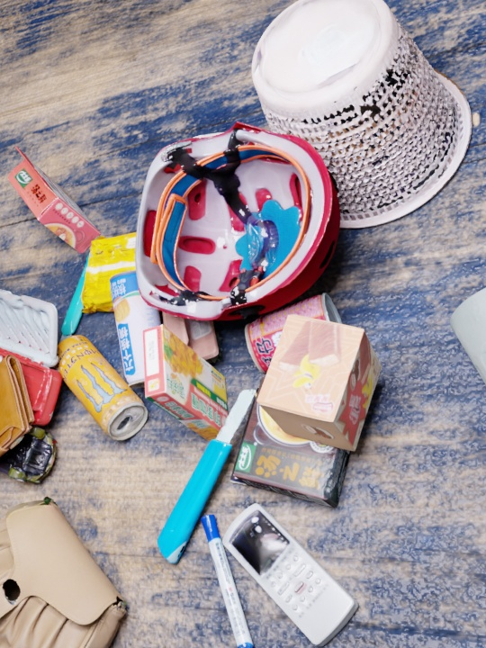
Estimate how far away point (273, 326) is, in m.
0.861
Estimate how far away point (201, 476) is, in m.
0.881
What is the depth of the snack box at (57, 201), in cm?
114.6
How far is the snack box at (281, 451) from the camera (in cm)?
86.4
